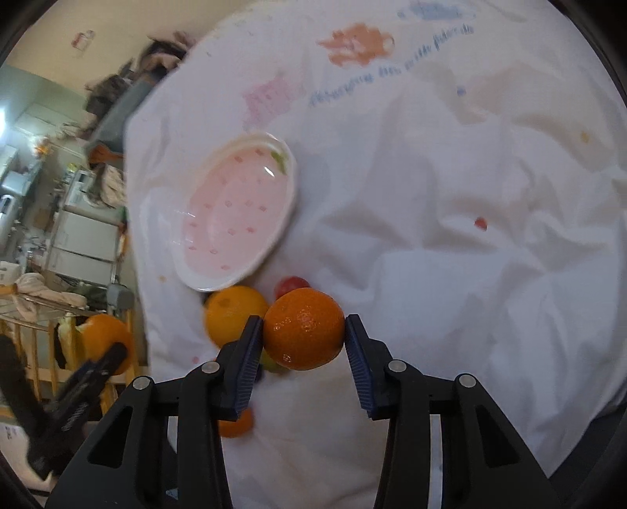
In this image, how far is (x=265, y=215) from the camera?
256 millimetres

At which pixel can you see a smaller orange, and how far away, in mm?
(303, 329), 105 mm

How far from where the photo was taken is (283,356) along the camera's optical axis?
0.107 metres

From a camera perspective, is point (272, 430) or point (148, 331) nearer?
point (272, 430)

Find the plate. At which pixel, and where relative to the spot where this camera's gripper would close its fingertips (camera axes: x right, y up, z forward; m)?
[234,215], offset (-0.086, 0.091, 0.155)

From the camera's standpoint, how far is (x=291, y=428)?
0.160 metres

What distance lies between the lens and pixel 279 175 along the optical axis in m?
0.255

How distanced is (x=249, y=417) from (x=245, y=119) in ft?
1.277

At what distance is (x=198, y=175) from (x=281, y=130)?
0.444 ft

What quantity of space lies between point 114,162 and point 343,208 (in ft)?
1.900

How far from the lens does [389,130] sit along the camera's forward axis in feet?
0.616

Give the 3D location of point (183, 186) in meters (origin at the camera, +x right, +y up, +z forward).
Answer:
(-0.203, 0.124, 0.356)

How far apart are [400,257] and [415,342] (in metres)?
0.062

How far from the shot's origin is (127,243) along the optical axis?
1.895 meters

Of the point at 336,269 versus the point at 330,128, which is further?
the point at 330,128

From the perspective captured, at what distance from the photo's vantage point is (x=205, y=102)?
404mm

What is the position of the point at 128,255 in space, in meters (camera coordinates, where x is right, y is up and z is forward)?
(-1.621, 0.045, 1.800)

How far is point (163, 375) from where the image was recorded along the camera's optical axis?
258mm

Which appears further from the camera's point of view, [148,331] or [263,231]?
[148,331]
